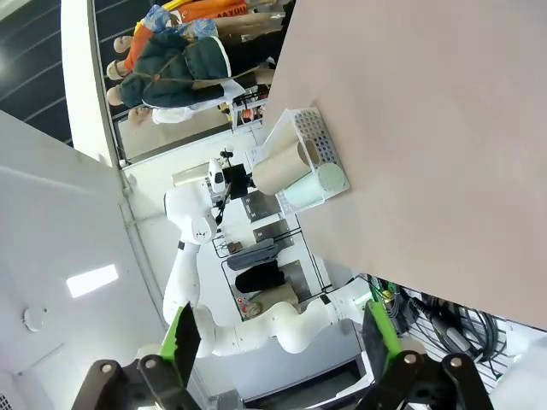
<question>Camera distance of the spot at column 333, row 385?</question>
<answer>Approx. 481 centimeters.</answer>
<question>What depth does the camera see the spot at column 121, row 352 at?</question>
<answer>Approx. 253 centimeters.</answer>
<question>nearer the camera? the spot at column 247, row 266 or the spot at column 417, row 215</question>
<answer>The spot at column 417, row 215.</answer>
<question>Give the 3D distance separating the spot at column 273, row 347 and the spot at column 247, row 266.</question>
<answer>Approx. 115 centimeters.</answer>
<question>Please determine how far apart the spot at column 239, row 393 and the spot at column 431, row 42 are.</question>
<answer>Approx. 447 centimeters.</answer>
<question>I want to know how far the spot at column 431, row 42 is from the camera.</question>
<answer>Approx. 27 centimeters.</answer>
